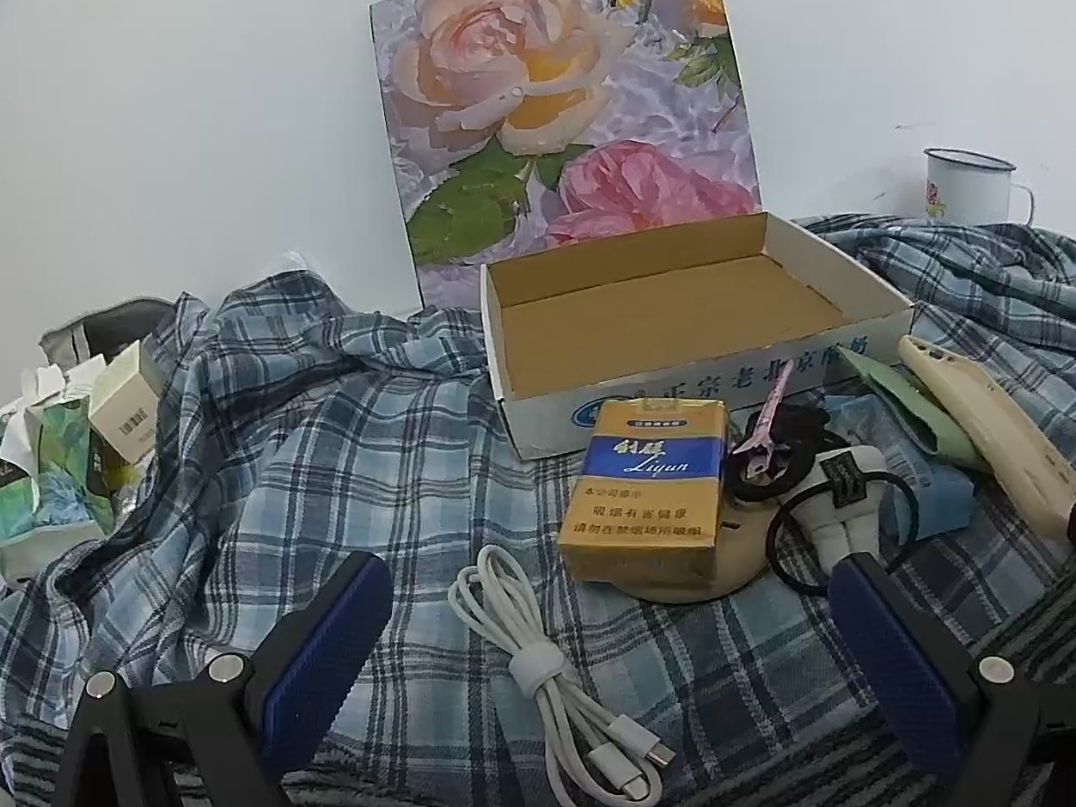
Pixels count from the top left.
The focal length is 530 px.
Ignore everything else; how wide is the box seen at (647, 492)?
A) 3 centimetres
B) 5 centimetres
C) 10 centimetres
B
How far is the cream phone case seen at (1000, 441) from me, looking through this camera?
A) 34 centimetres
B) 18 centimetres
B
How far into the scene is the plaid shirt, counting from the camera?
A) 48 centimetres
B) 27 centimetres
B
